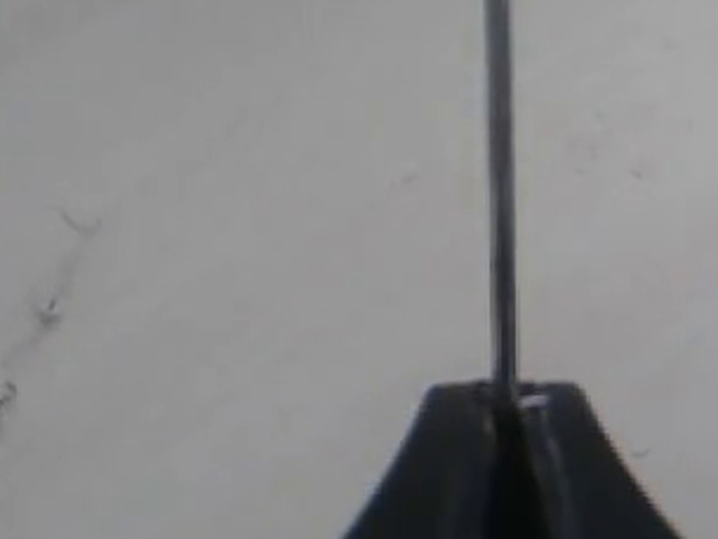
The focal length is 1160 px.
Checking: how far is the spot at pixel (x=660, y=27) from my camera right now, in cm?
26.5 cm

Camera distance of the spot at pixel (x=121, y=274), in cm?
28.2 cm

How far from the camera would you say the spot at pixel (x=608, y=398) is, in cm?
27.1 cm

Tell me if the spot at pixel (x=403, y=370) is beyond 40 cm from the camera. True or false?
False

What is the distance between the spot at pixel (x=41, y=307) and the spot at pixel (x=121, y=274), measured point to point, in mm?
20 mm

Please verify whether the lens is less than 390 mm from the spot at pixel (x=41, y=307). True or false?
True

